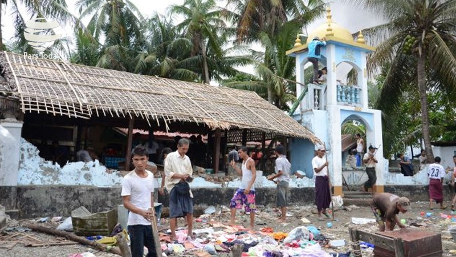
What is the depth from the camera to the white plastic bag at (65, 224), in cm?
689.5
